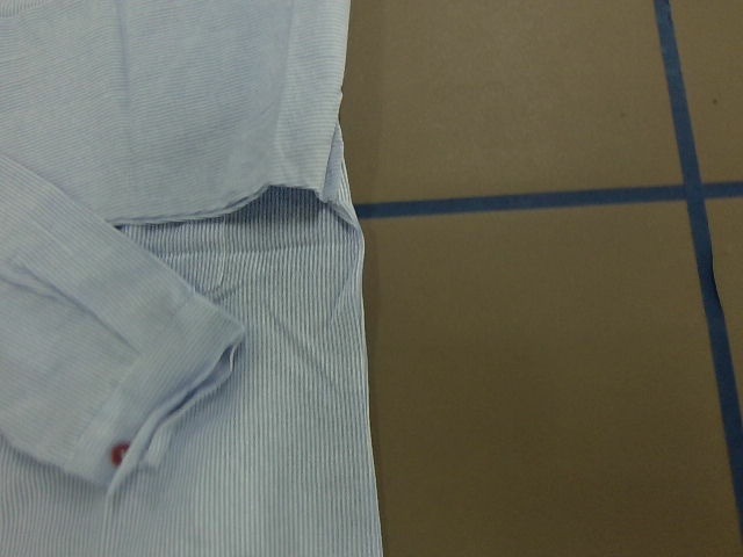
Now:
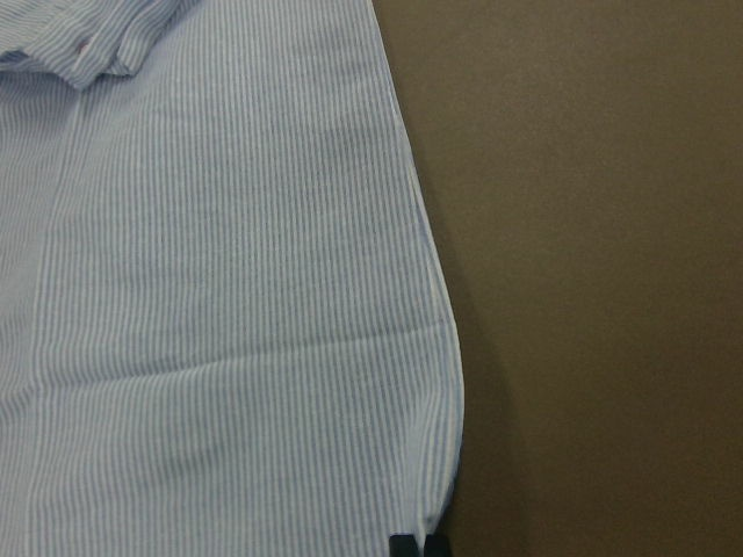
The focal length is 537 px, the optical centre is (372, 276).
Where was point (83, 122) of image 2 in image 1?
[113, 514]
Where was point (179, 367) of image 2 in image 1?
out of view
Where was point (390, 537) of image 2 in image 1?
out of view
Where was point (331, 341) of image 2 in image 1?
out of view
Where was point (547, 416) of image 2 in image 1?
out of view
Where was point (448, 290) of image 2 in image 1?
out of view
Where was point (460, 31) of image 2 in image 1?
[439, 500]
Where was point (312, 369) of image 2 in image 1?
out of view
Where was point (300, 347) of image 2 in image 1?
out of view
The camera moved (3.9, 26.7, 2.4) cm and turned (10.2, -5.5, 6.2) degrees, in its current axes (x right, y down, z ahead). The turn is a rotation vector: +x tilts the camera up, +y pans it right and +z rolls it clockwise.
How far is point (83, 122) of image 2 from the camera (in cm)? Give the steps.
Same point in image 1: (113, 514)
Lens distortion: small
With the camera's turn undone = (113, 514) rotated by (-10.2, 5.5, -6.2) degrees = (184, 653)
Shift in y = 653 − 122 = 531 px
Pixels from centre = 653 − 276 = 377 px
Depth = (focal length × move down − pixels from centre × move ahead) ÷ shift = (537 × 26.7 − 377 × 2.4) ÷ 531 = (14337.9 − 904.8) ÷ 531 = 13433.1 ÷ 531 = 25.3 cm
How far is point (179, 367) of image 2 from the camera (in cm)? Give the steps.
Same point in image 1: out of view, so can't triangulate
Estimated depth ≈ 19.9 cm
